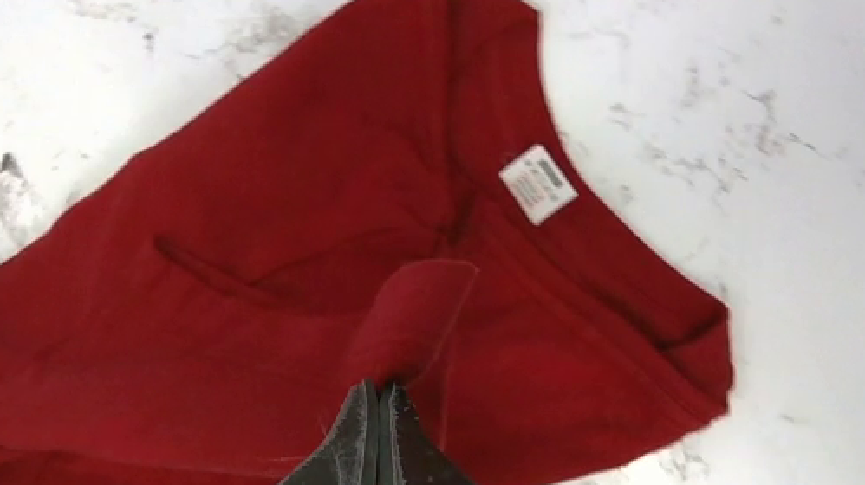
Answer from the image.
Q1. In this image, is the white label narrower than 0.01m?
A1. no

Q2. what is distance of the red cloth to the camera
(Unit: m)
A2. 0.301m

